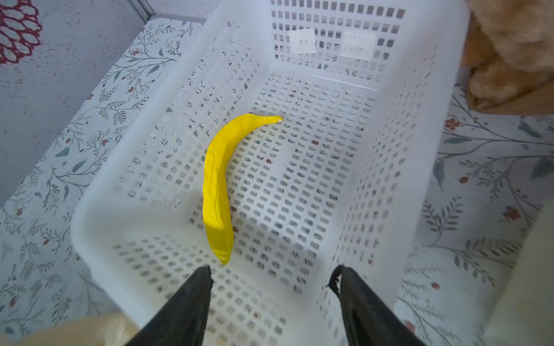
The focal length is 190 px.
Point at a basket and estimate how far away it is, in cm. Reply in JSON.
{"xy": [327, 173], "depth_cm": 25.3}
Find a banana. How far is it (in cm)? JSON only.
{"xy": [216, 213], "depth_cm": 23.2}
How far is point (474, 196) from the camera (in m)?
0.212
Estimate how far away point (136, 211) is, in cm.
21.7
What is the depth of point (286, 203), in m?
0.253
